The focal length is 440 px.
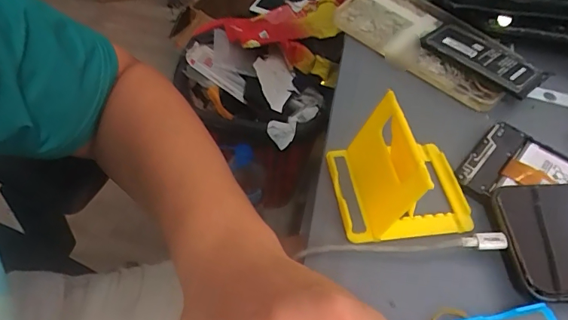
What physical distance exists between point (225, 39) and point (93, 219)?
0.55 metres

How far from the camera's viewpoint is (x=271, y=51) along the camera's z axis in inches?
34.23

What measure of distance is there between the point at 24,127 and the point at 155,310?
0.23 m

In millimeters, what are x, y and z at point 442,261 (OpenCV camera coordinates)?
(96, 61, 264)

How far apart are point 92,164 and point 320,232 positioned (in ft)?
0.75

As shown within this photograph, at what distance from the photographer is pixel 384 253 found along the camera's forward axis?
259 mm

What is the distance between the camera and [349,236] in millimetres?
263

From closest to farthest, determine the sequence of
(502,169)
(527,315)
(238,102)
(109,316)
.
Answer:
(527,315), (502,169), (109,316), (238,102)

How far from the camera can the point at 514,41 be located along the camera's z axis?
1.223ft

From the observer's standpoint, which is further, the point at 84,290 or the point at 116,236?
the point at 116,236

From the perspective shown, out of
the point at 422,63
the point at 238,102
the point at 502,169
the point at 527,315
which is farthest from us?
the point at 238,102

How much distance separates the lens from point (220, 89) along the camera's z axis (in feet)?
2.65

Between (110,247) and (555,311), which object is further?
(110,247)

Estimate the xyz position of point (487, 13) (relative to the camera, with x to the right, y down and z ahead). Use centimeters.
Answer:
(17.5, -12.6, 37.3)

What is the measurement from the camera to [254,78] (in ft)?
2.76

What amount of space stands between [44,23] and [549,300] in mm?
358

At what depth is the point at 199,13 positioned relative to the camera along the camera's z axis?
4.161 feet

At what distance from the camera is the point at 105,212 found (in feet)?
3.50

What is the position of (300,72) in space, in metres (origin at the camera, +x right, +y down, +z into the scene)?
(0.034, -0.175, 0.873)

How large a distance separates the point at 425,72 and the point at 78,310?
40.4cm

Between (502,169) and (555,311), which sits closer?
(555,311)

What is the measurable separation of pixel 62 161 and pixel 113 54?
0.346 ft

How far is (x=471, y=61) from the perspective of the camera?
35.4 cm
